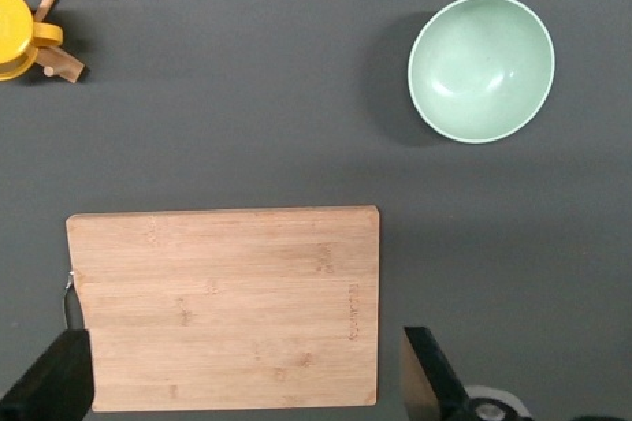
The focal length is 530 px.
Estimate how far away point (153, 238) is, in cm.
56.4
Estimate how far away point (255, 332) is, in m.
0.59
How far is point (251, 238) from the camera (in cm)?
56.4
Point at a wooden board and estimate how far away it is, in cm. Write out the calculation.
Location: (218, 309)
Opposite edges: (83, 313), (377, 305)
Span in the image = sqrt((377 - 83)^2 + (313 - 305)^2) = 294 px
Physical span: about 32.5 cm
Distance = focal length * physical span / span in the image = 530 * 32.5 / 294 = 58.6 cm
